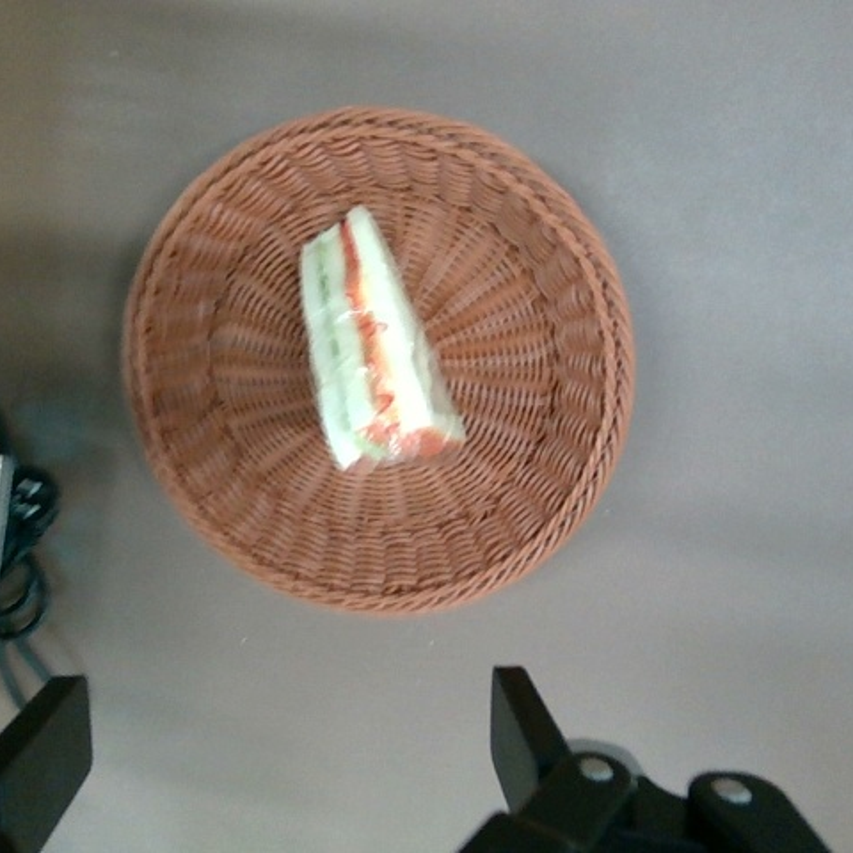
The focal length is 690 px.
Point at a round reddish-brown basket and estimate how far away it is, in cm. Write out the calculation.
Location: (512, 279)
Edges: (125, 360), (631, 360)
Apparent size = 631 − 125 = 506 px
Real size ≈ 28.6 cm
Depth = focal length × real size ÷ apparent size = 690 × 28.6 ÷ 506 = 39.0 cm
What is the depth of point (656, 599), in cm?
47.0
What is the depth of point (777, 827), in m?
0.091
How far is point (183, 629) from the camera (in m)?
0.514
